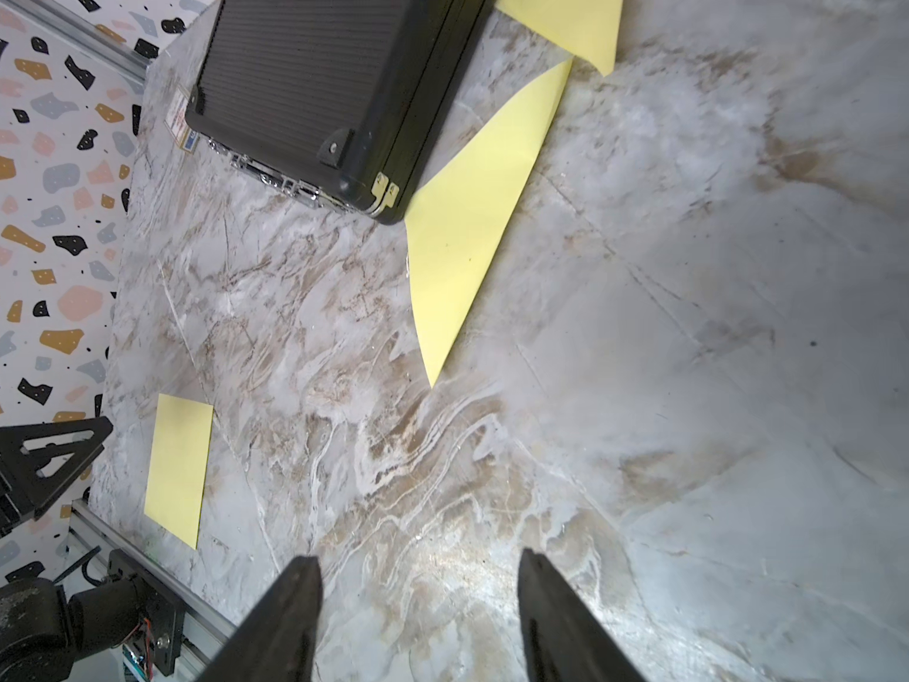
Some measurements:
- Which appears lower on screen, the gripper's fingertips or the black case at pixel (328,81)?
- The gripper's fingertips are lower in the photo.
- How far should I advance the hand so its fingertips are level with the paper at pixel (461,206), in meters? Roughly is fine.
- Roughly 0.21 meters ahead of the tips.
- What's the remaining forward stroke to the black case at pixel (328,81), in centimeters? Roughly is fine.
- Roughly 26 centimeters.
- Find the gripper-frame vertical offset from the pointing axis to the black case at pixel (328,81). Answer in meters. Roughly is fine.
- Move the gripper 0.12 meters up.
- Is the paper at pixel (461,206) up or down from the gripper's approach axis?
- Go up.
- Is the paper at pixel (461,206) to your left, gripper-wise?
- nope
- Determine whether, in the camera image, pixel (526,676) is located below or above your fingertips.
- Pixel (526,676) appears below the fingertips in the camera image.
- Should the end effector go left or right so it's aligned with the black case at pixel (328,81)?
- Left, judging by the image.
